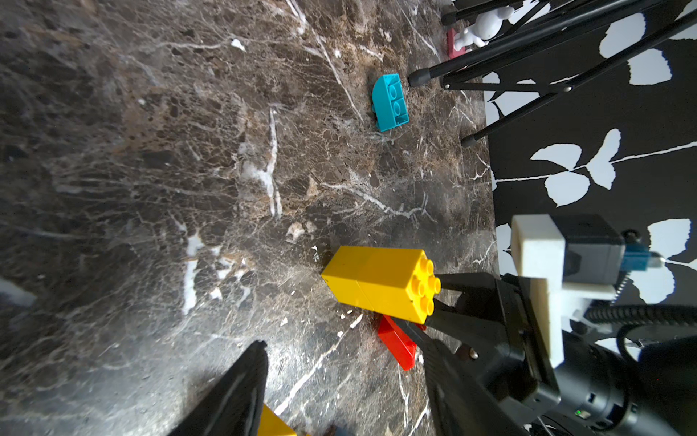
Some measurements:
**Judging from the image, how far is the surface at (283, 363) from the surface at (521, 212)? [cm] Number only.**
72.2

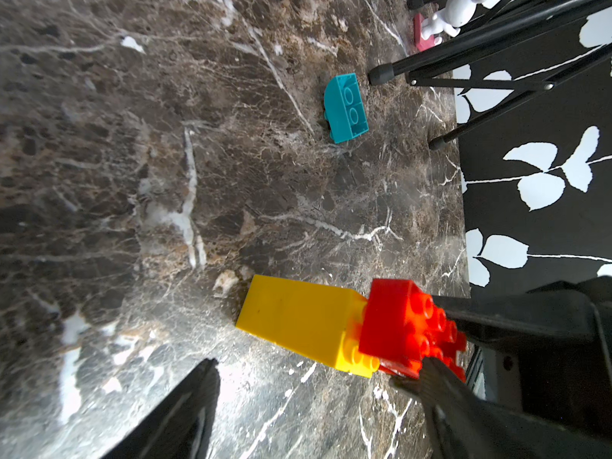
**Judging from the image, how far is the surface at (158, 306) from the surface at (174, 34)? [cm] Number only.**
13.3

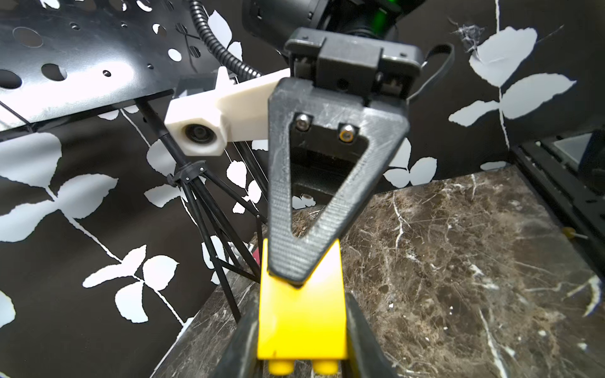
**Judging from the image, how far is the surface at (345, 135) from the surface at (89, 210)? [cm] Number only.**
58.6

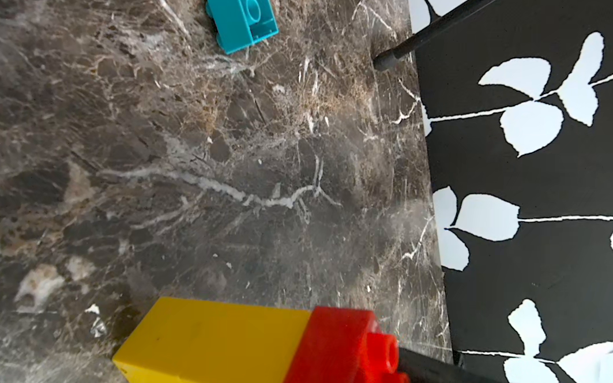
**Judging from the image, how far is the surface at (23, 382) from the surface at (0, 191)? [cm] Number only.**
5.9

